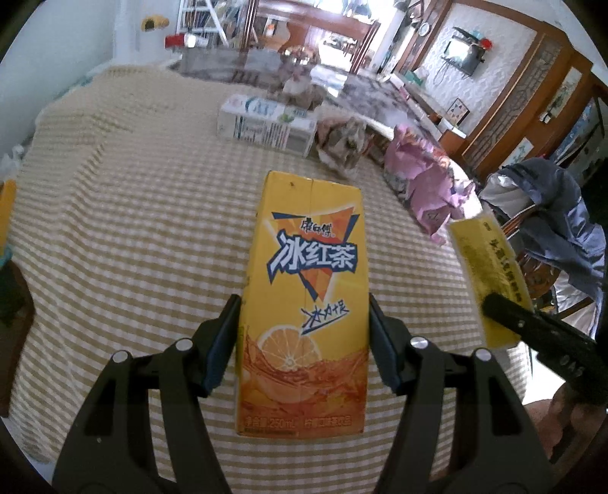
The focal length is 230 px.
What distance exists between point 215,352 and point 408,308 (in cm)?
17.9

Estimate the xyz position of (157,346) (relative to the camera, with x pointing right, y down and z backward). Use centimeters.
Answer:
(-9.8, 7.3, -12.3)

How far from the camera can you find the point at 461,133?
6.635 feet

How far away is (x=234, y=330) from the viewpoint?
0.308 feet

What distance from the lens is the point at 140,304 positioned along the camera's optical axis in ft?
0.438

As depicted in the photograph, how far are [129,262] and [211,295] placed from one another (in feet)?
0.242

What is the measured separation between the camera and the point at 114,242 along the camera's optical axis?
148mm

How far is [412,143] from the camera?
8.86 inches

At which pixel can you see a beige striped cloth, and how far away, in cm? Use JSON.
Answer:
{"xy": [133, 228], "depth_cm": 16.0}

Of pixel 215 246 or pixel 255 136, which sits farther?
pixel 255 136

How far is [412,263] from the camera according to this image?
0.739 feet

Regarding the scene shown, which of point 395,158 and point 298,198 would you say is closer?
point 298,198

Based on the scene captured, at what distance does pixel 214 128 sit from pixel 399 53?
484.8 centimetres

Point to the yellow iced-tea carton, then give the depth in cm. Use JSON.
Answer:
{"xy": [304, 304], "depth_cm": 9.8}

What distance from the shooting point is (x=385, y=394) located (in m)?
0.146

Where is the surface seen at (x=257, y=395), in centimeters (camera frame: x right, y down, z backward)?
(-1.8, 6.2, -7.7)

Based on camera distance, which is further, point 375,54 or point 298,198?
point 375,54

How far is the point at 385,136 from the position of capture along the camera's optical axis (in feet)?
1.029

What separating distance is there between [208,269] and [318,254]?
0.097 metres
